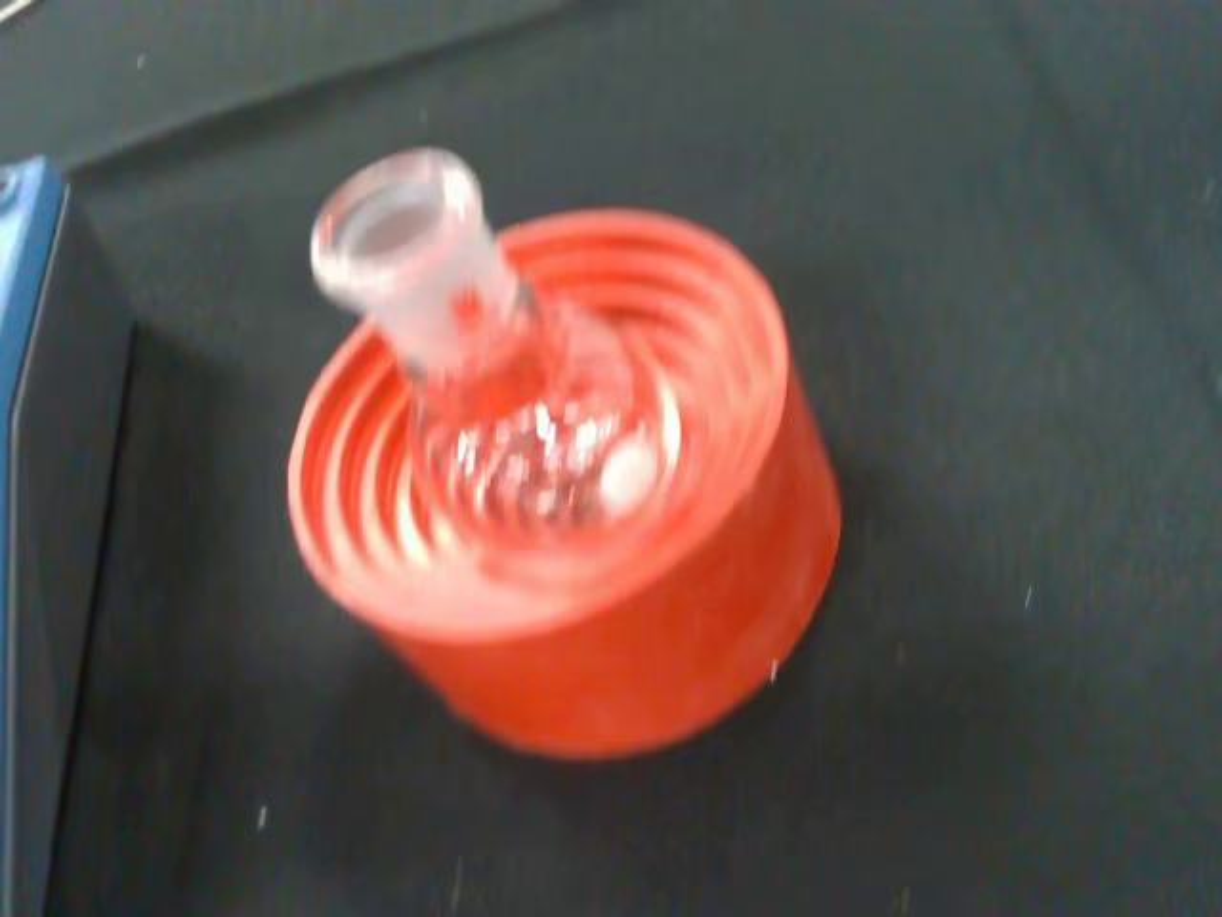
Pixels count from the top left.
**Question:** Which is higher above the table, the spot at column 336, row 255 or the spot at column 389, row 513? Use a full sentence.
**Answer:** Of the spot at column 336, row 255 and the spot at column 389, row 513, the spot at column 336, row 255 is higher.

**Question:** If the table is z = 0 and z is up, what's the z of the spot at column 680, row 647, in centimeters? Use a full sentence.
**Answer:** The spot at column 680, row 647 is 2.7 cm above the table.

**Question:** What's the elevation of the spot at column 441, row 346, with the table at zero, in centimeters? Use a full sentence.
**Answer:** Relative to the table, the height of the spot at column 441, row 346 is 7.4 cm.

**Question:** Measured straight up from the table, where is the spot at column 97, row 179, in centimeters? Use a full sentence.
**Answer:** The spot at column 97, row 179 is 0.0 cm above the table.

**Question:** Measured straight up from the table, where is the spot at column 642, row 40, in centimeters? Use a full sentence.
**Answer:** Relative to the table, the height of the spot at column 642, row 40 is 0.0 cm.

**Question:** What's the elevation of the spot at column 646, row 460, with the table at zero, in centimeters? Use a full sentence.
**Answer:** Measured up from the table, the spot at column 646, row 460 is at 4.2 cm.

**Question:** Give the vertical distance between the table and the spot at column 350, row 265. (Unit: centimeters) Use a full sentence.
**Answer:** The spot at column 350, row 265 is 9.0 cm above the table.

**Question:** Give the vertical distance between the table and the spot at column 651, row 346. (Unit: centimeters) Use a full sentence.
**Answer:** The spot at column 651, row 346 is 4.1 cm above the table.

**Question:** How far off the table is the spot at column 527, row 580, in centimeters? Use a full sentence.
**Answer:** The spot at column 527, row 580 is 4.1 cm above the table.

